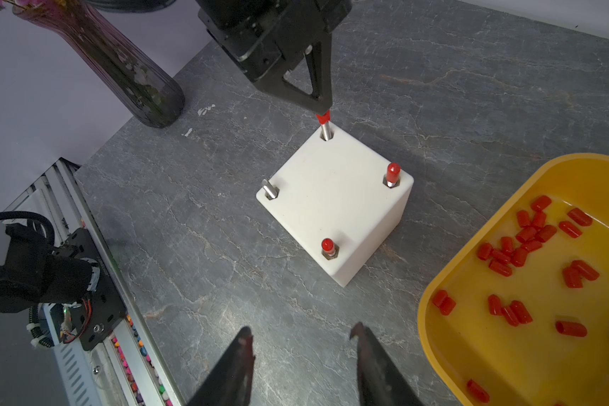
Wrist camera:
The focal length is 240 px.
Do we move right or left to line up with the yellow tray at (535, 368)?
right
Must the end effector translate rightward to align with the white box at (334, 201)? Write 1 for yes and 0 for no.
1
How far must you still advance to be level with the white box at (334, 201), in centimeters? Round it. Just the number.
13
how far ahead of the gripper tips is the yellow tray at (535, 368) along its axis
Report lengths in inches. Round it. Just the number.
3
